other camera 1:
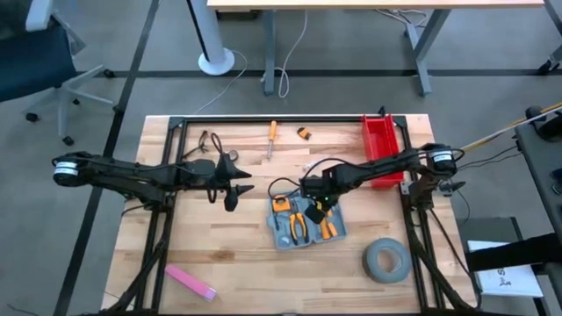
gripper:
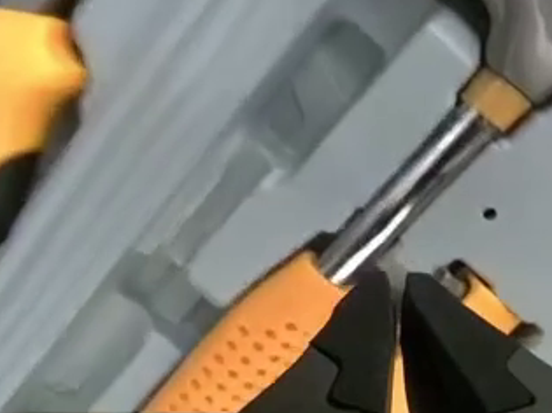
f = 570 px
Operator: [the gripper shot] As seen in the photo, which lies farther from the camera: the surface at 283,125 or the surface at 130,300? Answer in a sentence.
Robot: Of the surface at 283,125 and the surface at 130,300, the one sitting further away is the surface at 130,300.
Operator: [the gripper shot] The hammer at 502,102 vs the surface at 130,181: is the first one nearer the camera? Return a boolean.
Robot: true
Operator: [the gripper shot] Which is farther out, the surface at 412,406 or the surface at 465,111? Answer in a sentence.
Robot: Looking at the surface at 412,406 and the surface at 465,111, the one further back is the surface at 465,111.
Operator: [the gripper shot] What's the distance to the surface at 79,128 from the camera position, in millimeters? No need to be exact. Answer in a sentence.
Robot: The depth of the surface at 79,128 is 128 mm.
